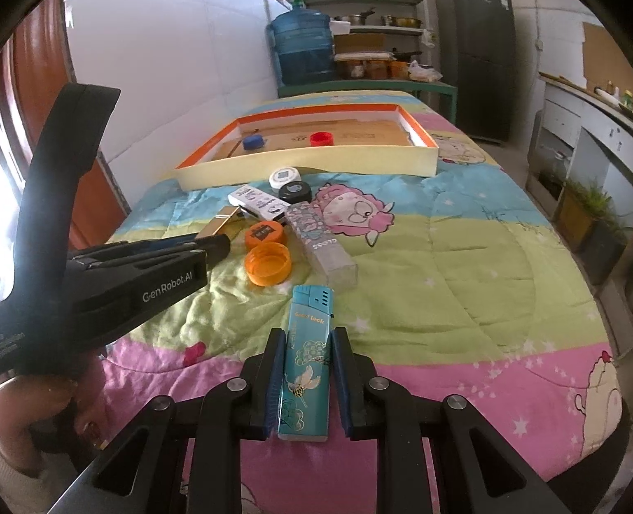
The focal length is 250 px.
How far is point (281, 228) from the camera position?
0.600 feet

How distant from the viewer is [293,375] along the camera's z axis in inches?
4.05

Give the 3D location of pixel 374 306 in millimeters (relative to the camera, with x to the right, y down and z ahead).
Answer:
(33, 28, 140)

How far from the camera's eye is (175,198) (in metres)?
0.278

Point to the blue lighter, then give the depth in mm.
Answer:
(305,358), 108 mm

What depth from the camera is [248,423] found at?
0.063m

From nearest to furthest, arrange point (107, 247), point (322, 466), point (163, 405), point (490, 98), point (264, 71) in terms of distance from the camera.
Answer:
point (163, 405) < point (322, 466) < point (107, 247) < point (264, 71) < point (490, 98)

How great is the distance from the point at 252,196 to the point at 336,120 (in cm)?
27.6

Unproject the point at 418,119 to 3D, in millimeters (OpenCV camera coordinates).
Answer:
(197, -267, 411)

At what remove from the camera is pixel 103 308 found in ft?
0.206

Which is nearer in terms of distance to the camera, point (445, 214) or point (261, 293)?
point (261, 293)

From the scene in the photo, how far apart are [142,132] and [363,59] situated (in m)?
1.037

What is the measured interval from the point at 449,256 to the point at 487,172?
17.9 centimetres

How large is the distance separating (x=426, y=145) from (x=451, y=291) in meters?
0.195

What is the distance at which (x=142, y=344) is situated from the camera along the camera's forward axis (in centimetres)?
13.6

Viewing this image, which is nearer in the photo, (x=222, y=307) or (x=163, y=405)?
(x=163, y=405)

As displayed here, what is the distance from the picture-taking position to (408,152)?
22.5cm

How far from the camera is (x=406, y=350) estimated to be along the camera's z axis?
11.8 cm
